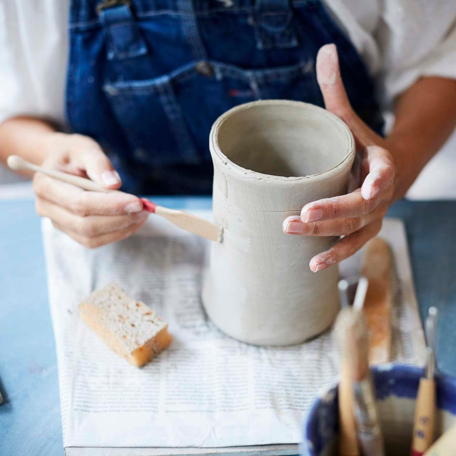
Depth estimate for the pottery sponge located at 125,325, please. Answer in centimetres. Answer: Depth: 69.1 centimetres.
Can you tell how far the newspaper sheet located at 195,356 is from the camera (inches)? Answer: I'd estimate 27.7 inches.
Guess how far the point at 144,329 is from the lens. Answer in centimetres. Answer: Close to 68.8 centimetres.
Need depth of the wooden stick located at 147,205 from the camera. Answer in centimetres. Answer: Estimated at 67.2 centimetres.
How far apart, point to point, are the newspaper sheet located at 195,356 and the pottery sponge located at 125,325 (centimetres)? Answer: Around 6.6 centimetres.
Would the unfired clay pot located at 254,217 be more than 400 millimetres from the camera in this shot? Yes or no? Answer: yes
